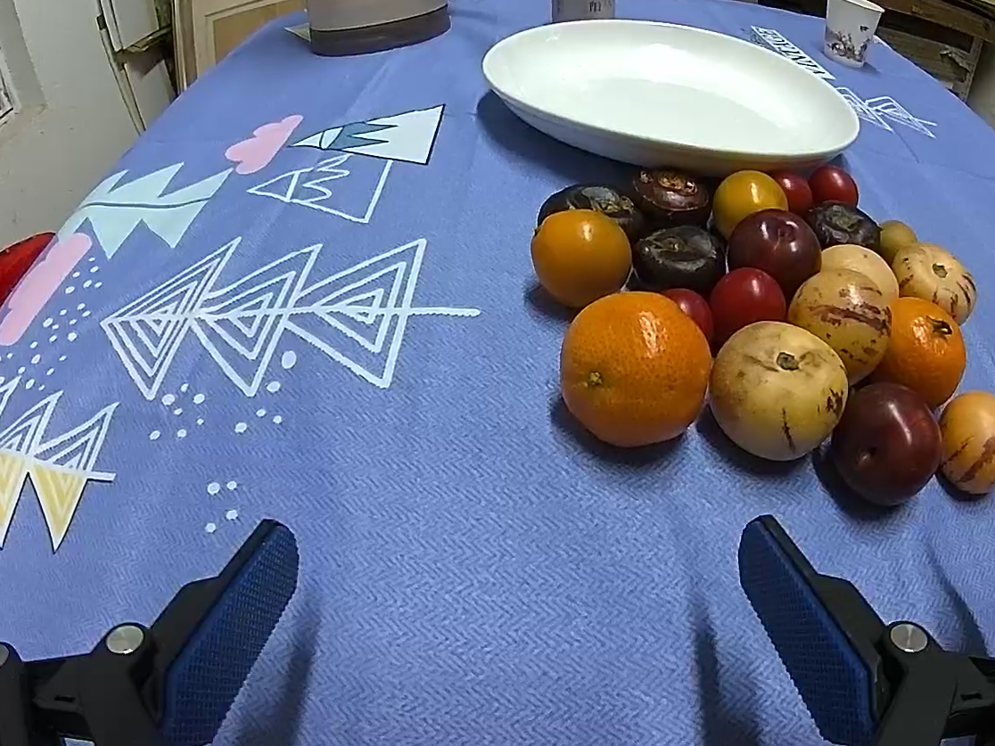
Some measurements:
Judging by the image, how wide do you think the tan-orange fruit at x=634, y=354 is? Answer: 1.8 inches
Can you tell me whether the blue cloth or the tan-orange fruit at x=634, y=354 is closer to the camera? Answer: the blue cloth
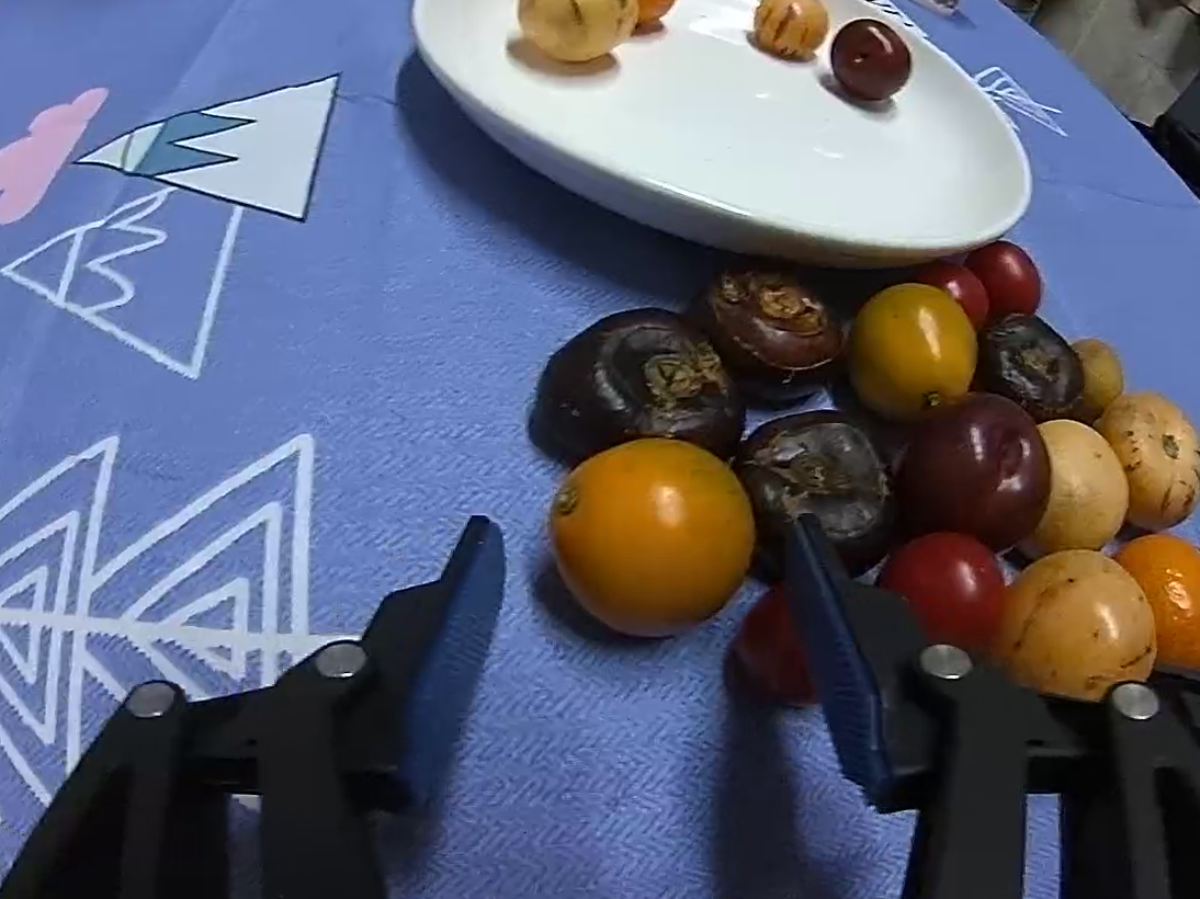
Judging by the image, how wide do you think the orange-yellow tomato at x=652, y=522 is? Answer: 1.4 inches
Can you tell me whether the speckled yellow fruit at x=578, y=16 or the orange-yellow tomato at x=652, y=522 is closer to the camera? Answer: the orange-yellow tomato
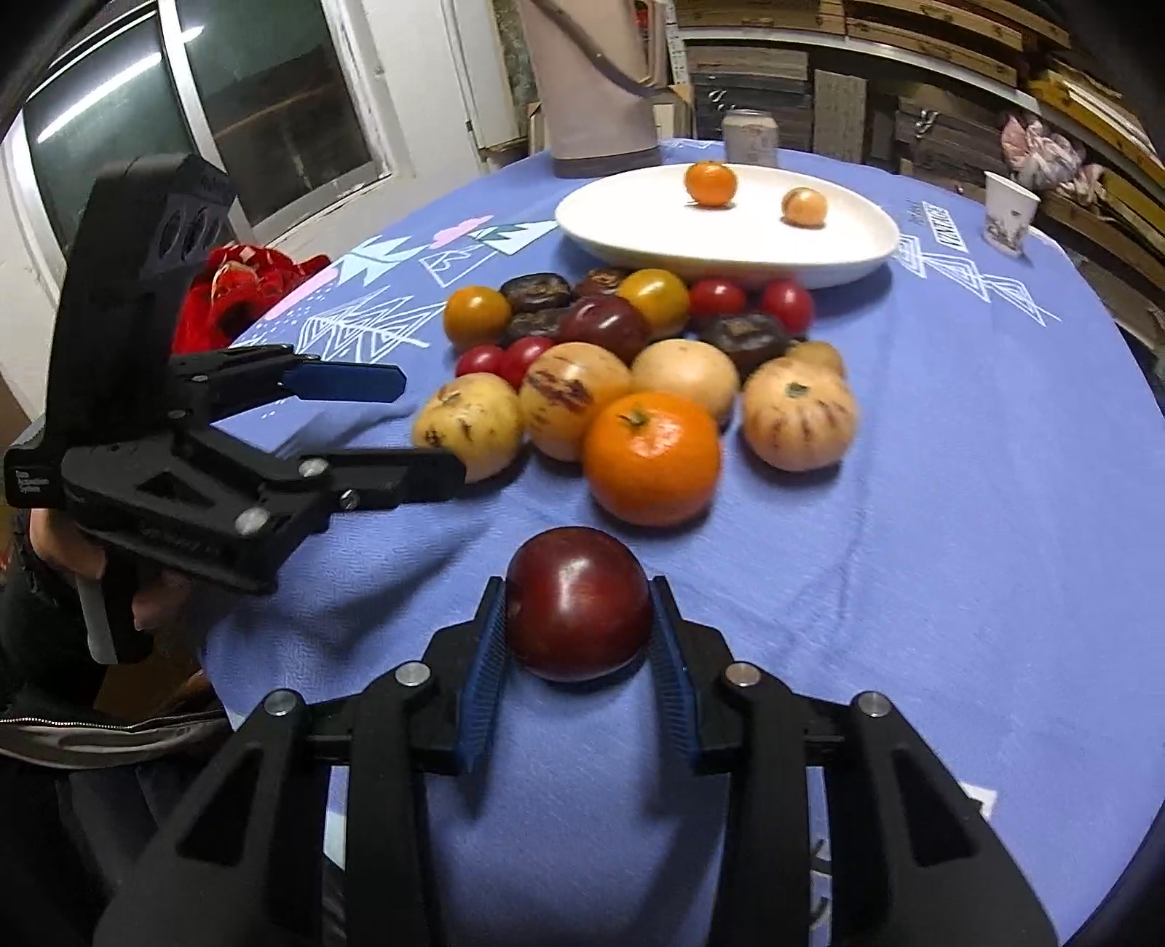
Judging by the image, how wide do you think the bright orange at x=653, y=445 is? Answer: 1.7 inches
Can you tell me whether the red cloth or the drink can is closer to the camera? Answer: the drink can
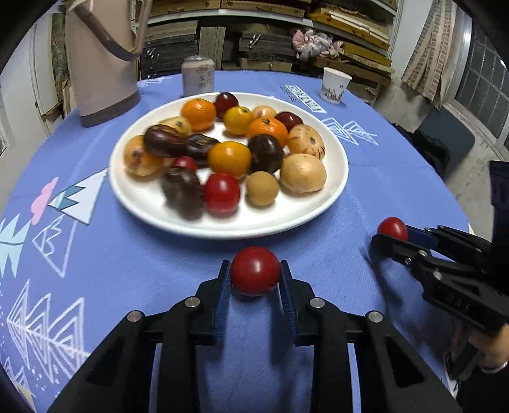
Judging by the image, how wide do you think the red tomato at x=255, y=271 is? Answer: 1.2 inches
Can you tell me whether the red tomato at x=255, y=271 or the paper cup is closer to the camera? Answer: the red tomato
